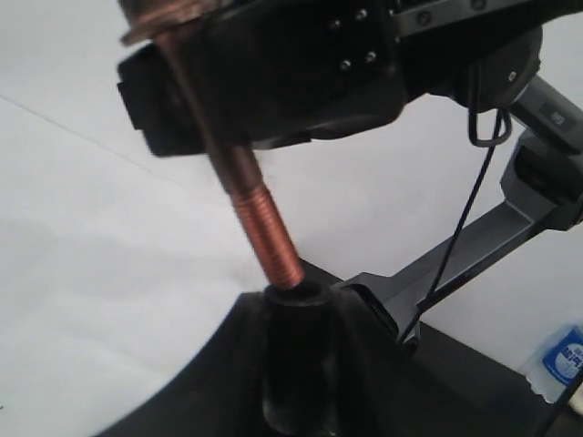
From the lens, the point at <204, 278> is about 64cm away.
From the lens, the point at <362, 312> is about 10cm away.
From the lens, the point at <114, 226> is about 64cm away.
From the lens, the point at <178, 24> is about 13cm away.
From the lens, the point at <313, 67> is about 15cm away.
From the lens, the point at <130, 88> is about 15cm away.
